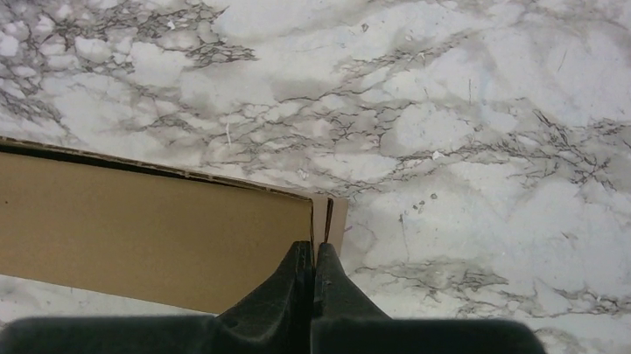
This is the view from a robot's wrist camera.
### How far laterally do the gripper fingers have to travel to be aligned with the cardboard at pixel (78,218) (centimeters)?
Left by 12.0 cm

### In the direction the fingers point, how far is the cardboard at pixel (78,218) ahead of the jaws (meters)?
0.034 m

